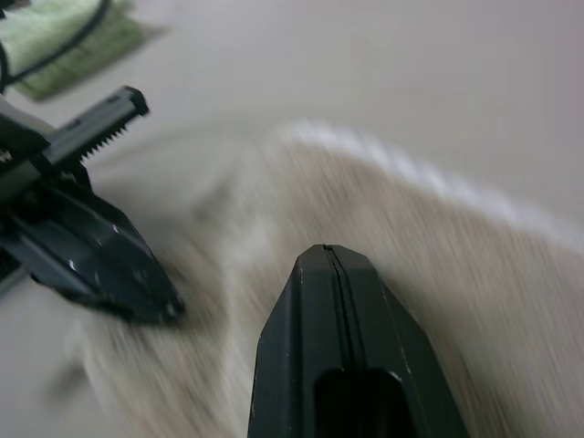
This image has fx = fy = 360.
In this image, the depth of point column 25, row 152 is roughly 5.5 inches.
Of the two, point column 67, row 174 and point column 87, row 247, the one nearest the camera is point column 87, row 247.
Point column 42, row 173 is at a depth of 5.5 inches.
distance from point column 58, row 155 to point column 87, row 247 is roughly 1.9 inches
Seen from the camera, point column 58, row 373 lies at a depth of 5.4 inches.
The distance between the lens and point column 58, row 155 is 5.7 inches.
